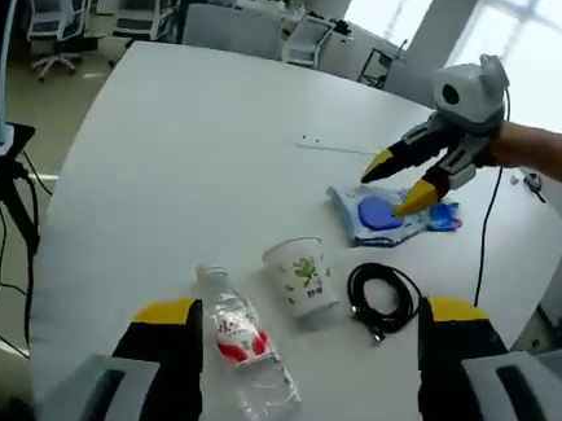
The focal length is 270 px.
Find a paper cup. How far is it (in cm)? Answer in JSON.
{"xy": [301, 276], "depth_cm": 27.2}
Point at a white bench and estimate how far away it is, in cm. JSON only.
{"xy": [200, 153], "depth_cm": 44.2}
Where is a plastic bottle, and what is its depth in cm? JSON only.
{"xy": [246, 360], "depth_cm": 18.4}
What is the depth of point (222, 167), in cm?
43.6
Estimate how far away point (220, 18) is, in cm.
94.1
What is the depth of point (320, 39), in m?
2.534
